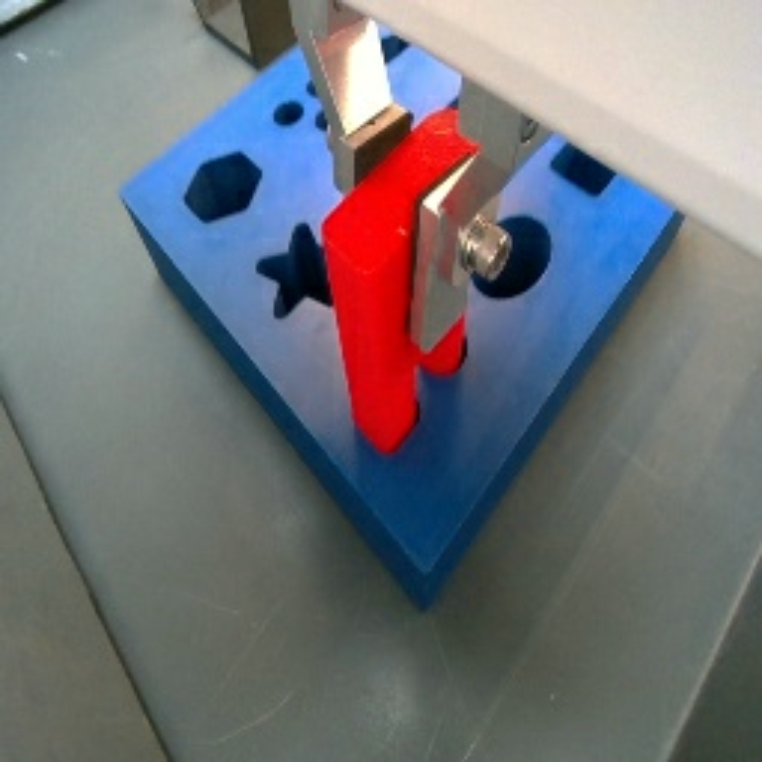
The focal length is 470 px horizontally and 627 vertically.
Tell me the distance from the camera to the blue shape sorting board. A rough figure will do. 17 centimetres
